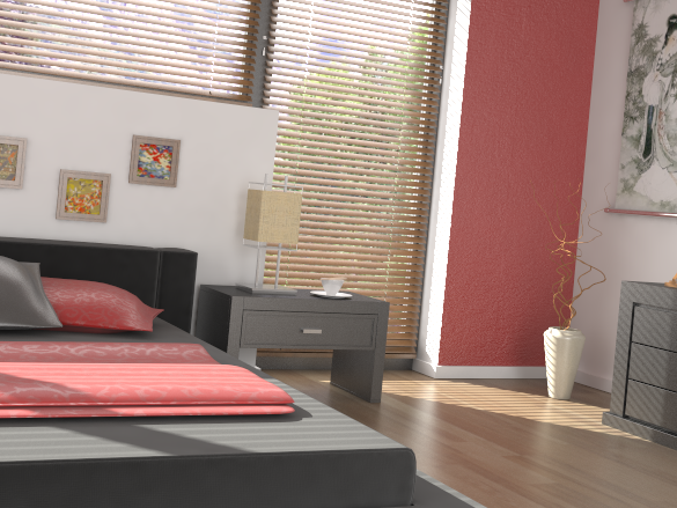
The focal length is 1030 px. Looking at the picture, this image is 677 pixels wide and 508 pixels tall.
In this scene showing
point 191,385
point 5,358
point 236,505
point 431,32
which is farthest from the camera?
point 431,32

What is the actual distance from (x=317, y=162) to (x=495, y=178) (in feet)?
3.00

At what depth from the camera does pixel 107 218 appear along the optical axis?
4234 millimetres

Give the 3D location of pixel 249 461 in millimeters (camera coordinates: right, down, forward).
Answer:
(-178, 415, 2102)

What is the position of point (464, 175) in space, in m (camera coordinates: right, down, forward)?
(0.63, -0.39, 5.07)

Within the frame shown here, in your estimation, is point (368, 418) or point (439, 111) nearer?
point (368, 418)

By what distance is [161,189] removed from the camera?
432 cm

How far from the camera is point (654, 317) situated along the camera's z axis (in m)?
4.09

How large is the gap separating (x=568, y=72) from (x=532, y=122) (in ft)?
1.15

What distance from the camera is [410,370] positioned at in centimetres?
525

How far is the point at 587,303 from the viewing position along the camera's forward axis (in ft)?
17.4

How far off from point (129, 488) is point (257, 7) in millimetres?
3157

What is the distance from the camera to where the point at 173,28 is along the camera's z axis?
4.62 meters

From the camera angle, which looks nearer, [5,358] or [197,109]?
[5,358]

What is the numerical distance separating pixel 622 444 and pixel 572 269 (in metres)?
1.62

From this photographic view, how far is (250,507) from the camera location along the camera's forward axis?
2108 mm

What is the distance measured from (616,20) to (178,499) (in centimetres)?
400

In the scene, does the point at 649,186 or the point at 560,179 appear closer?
the point at 649,186

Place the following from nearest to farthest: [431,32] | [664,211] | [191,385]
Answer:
1. [191,385]
2. [664,211]
3. [431,32]

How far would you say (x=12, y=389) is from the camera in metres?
2.28

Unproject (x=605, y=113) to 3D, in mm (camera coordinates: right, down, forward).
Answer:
(1390, -727, 5251)

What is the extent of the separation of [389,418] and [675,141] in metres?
1.95

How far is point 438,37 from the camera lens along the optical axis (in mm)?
5175
